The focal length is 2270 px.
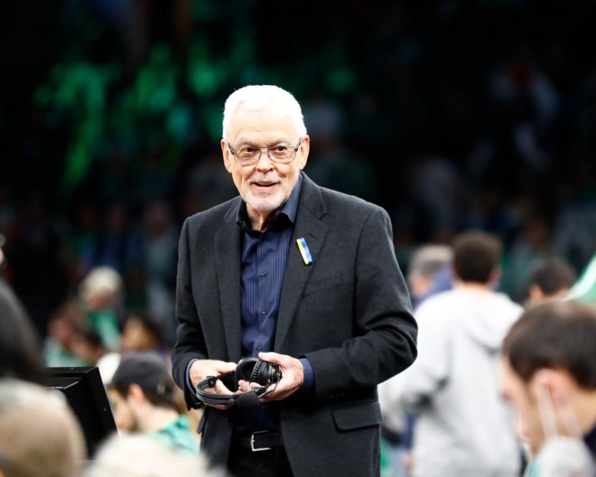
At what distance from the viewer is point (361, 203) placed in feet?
24.8

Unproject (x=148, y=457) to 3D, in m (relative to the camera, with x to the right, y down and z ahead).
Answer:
(-0.27, 0.40, 4.10)

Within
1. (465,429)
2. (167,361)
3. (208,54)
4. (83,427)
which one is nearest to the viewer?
(83,427)

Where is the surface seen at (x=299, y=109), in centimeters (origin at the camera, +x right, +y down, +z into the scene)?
(1, -43, 748)

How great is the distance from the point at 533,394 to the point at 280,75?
2061 centimetres

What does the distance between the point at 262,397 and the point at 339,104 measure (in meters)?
18.0

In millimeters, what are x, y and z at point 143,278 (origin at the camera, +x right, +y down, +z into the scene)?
(-1625, 420, 23781)

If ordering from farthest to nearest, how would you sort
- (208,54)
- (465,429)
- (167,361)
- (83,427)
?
(208,54) → (167,361) → (465,429) → (83,427)

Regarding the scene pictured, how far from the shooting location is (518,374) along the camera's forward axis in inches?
189

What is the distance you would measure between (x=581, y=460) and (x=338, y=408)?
9.65 feet

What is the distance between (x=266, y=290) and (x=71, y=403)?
897mm

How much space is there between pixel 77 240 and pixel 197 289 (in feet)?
59.1

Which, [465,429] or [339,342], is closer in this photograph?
[339,342]

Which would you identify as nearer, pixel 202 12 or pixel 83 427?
pixel 83 427

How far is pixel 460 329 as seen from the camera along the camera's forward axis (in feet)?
38.2

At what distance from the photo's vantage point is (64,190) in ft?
85.7

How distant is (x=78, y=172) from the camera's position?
25672 millimetres

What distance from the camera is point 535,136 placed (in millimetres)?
23906

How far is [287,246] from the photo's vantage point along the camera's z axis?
24.5 feet

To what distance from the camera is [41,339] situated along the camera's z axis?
23469 millimetres

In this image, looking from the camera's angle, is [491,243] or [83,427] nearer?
[83,427]

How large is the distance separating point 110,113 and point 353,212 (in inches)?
723

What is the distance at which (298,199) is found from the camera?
7.62 metres
